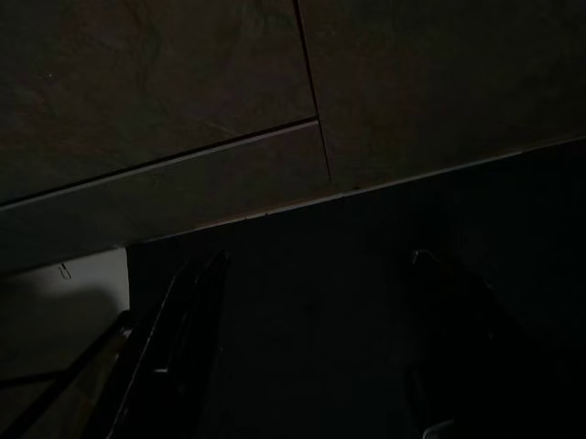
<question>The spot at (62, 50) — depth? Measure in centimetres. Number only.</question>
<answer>27.3</answer>
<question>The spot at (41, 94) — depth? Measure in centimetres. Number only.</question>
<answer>30.9</answer>
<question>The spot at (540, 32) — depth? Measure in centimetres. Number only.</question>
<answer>34.8</answer>
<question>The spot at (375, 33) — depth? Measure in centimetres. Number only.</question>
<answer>31.1</answer>
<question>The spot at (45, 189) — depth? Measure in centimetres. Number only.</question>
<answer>46.0</answer>
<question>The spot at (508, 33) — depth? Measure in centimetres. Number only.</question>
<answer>34.1</answer>
